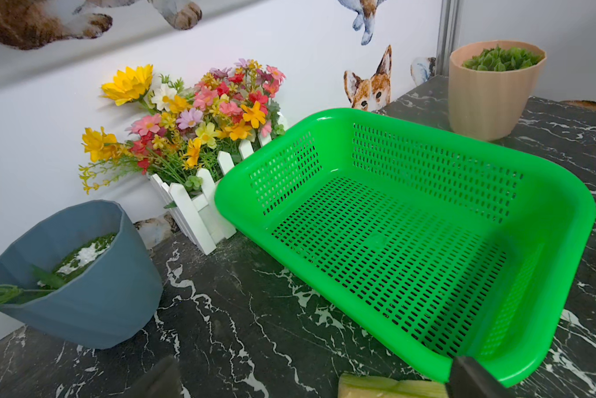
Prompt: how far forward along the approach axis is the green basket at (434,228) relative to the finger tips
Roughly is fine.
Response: About 289 mm

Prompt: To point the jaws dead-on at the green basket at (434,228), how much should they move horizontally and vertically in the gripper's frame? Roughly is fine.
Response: Right 160 mm and down 124 mm

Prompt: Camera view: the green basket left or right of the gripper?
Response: Right

